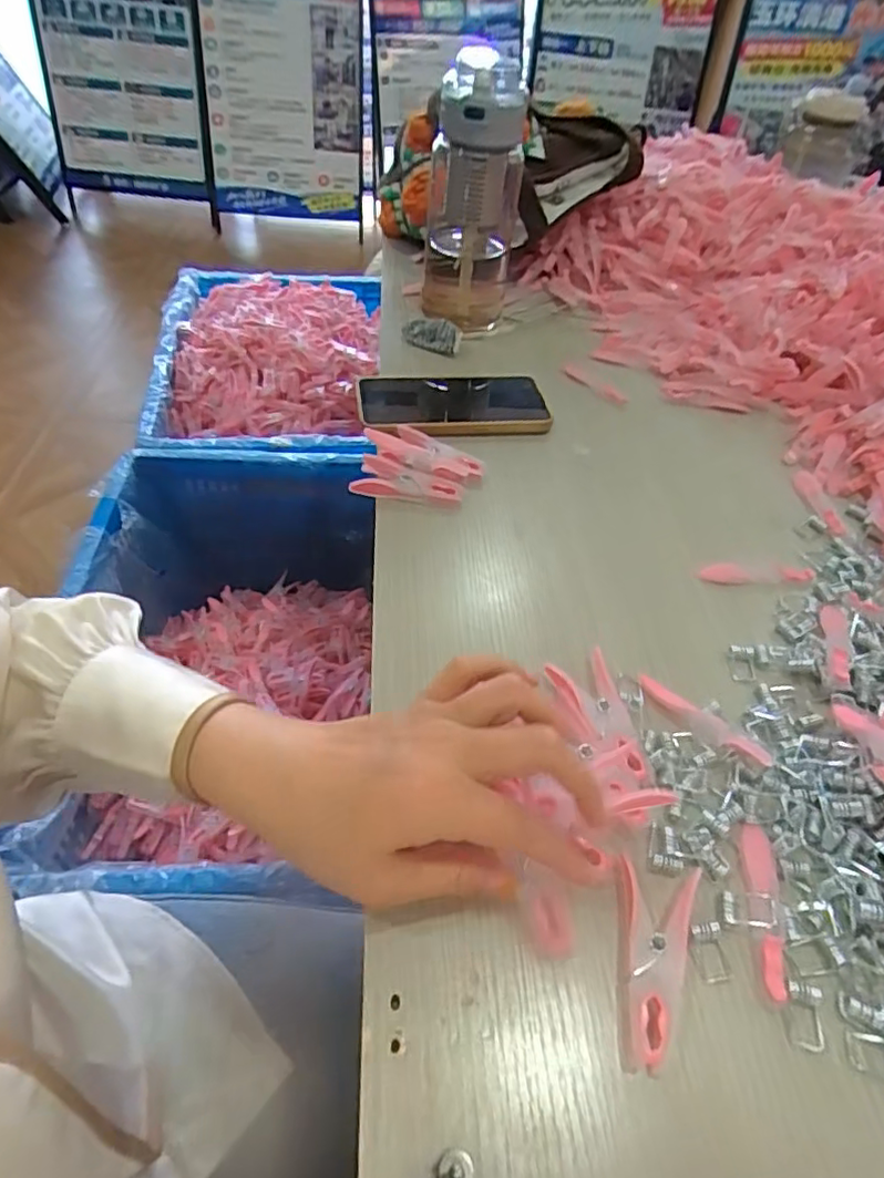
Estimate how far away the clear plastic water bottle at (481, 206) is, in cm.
59.5
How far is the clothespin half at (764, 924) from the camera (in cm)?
28.9
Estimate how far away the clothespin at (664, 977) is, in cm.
26.7
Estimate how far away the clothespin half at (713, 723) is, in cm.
34.7
